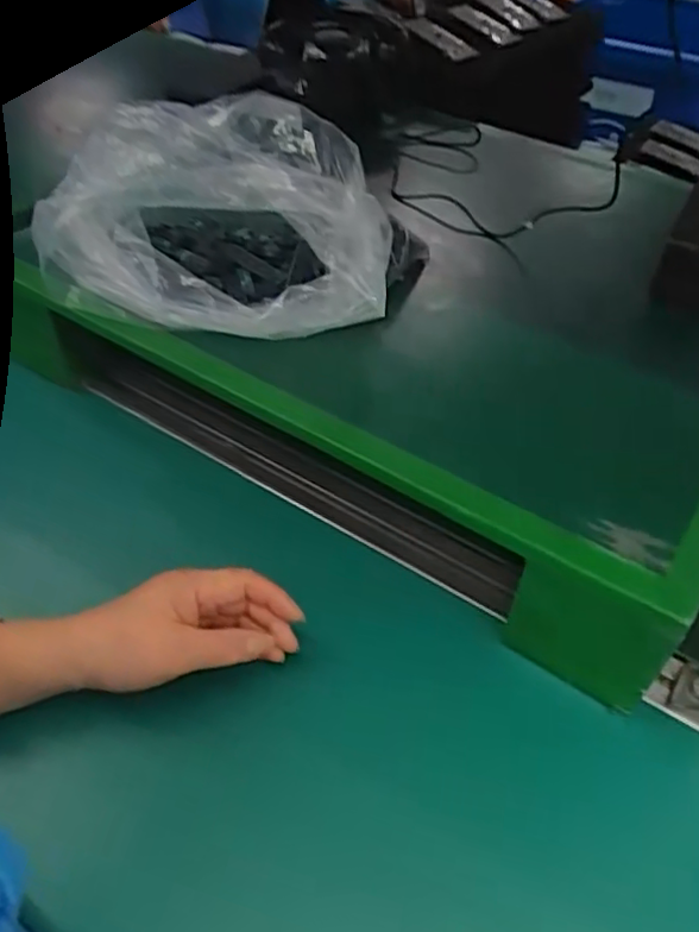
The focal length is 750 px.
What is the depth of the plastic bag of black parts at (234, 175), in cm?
54.9
